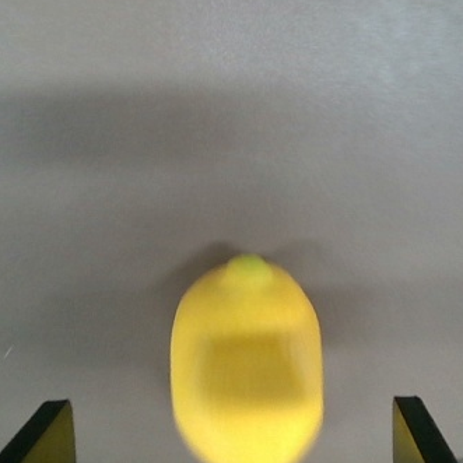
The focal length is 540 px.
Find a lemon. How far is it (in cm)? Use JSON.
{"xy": [245, 351], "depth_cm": 19.3}
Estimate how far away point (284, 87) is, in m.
0.219
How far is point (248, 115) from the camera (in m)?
0.222
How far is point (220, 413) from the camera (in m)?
0.193
